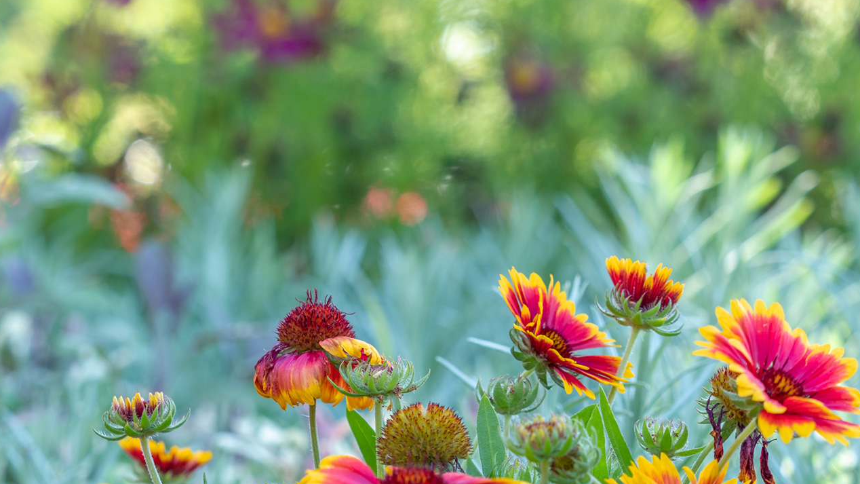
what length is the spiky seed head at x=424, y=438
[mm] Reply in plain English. I'd put the spiky seed head at x=424, y=438 at 28 mm.
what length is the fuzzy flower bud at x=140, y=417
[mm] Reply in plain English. I'd put the fuzzy flower bud at x=140, y=417 at 31 mm.
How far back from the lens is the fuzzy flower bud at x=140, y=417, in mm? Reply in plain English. Estimated at 319 mm.
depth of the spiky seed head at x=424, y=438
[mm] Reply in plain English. Around 301 mm.
